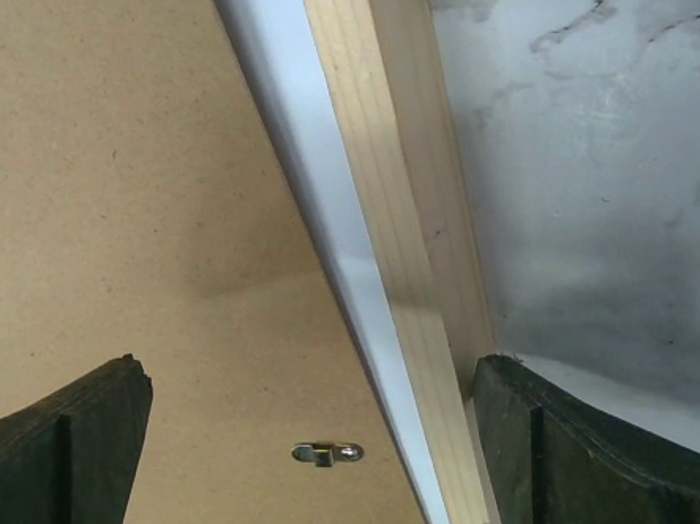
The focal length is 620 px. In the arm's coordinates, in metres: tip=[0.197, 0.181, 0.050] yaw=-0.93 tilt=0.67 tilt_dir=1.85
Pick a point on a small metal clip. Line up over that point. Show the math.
Small metal clip: at (323, 453)
Going straight down, the gripper lands at: (375, 309)
Offset right in the image ~ -0.010 m
Offset up in the image ~ -0.056 m
Image right, in the arm's axes = (cos(yaw), sin(yaw)) = (cos(-0.93), sin(-0.93)) = (0.598, -0.802)
Image up, in the arm's axes = (-sin(yaw), cos(yaw)) = (0.802, 0.598)
Move = offset right * image right + offset up * image up = -0.010 * (0.598, -0.802) + (-0.056) * (0.802, 0.598) = (-0.051, -0.025) m
Goal = tip + move = (0.197, 0.181) + (-0.051, -0.025) = (0.146, 0.156) m
Length of the move = sqrt((-0.051)**2 + (-0.025)**2) = 0.057 m
Lined up before the move (within 0.02 m)? 0.057 >= 0.02, so no
